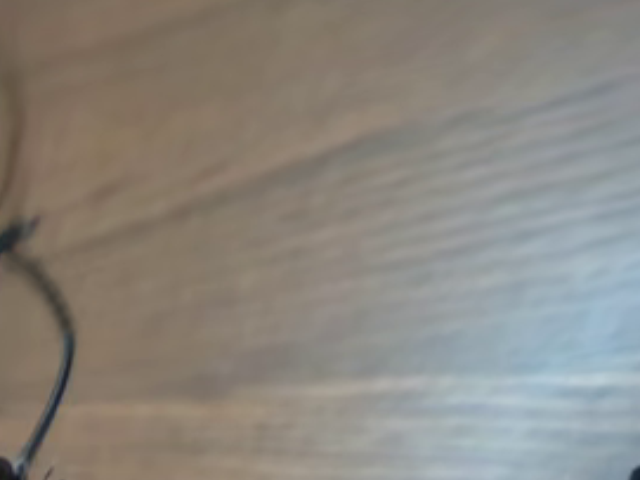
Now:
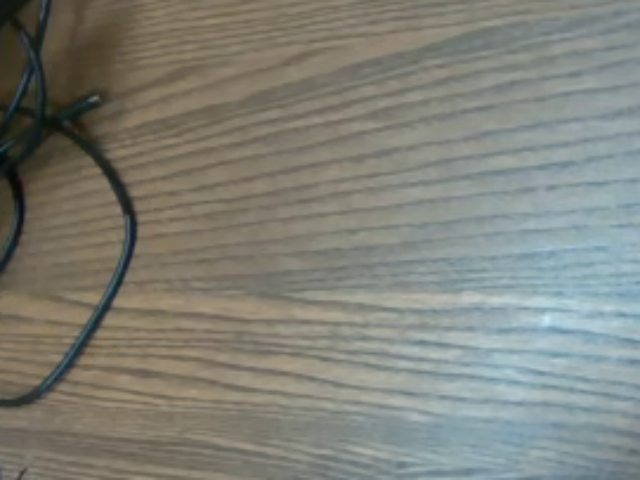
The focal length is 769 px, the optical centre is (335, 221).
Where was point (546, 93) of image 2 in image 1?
[437, 186]
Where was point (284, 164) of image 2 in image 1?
[206, 270]
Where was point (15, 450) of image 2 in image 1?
out of view
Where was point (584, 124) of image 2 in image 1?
[473, 211]
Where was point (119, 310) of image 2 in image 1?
[61, 422]
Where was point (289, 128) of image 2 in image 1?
[209, 236]
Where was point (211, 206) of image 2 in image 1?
[142, 316]
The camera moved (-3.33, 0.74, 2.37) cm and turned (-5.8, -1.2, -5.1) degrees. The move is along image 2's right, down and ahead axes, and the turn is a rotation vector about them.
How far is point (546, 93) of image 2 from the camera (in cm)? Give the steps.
In image 1: (437, 186)
Lens distortion: small
With the camera's turn undone = (437, 186) rotated by (5.8, 1.2, 5.1) degrees = (461, 117)
Parallax in x = 461 - 546 = -85 px
Pixels from centre = 461 - 335 = 126 px
Depth = (focal length * move right - pixels from centre * move ahead) / parallax = (769 * (-3.33) - 126 * 2.37) / (-85) = (-2560.77 - 298.62) / (-85) = -2859.39 / (-85) = 33.6 cm
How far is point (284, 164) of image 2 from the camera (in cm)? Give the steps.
In image 1: (206, 270)
Lens distortion: small
With the camera's turn undone = (206, 270) rotated by (5.8, 1.2, 5.1) degrees = (222, 181)
Parallax in x = 222 - 284 = -62 px
Pixels from centre = 222 - 335 = -113 px
Depth = (focal length * move right - pixels from centre * move ahead) / parallax = (769 * (-3.33) - (-113) * 2.37) / (-62) = (-2560.77 - (-267.81)) / (-62) = -2292.96 / (-62) = 37.0 cm
